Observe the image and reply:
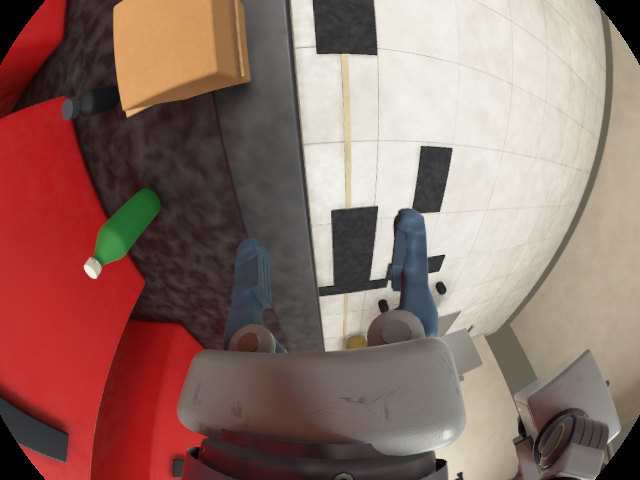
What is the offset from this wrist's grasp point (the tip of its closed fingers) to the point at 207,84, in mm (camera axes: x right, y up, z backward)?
(-124, 165, -48)

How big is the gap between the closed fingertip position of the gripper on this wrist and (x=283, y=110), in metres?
0.277

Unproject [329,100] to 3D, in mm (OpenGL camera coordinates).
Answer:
(55, 800, -1086)

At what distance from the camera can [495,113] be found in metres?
1.110

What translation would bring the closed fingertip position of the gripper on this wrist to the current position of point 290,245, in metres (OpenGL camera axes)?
(-0.067, -0.013, -0.343)

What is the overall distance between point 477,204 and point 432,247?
599 mm

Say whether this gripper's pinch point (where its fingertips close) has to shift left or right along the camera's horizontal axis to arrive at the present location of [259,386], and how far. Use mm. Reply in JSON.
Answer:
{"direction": "left", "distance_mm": 18}

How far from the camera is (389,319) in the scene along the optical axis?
0.064 m

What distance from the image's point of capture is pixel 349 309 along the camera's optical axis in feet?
7.615

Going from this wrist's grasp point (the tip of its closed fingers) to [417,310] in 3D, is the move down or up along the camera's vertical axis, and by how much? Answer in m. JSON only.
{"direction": "down", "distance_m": 0.024}

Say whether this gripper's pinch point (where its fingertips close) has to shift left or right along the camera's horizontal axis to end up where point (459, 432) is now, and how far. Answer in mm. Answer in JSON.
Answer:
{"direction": "right", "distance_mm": 22}

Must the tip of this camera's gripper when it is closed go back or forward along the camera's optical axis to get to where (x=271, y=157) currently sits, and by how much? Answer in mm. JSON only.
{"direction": "forward", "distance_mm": 225}

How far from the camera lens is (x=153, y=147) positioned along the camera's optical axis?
0.338m

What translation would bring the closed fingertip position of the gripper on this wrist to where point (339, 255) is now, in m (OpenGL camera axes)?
(0.155, -0.128, -1.665)

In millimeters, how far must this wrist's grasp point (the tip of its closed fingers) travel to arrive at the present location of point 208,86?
231

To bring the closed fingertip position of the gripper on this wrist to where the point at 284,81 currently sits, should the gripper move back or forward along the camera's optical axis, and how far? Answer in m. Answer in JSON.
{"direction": "forward", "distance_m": 0.149}

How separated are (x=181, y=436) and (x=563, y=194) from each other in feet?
13.904

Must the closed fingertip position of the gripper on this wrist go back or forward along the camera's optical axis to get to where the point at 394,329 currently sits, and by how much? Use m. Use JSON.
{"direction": "back", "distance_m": 0.063}

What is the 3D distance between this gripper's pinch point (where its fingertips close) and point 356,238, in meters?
1.599

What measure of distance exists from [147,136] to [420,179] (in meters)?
1.561
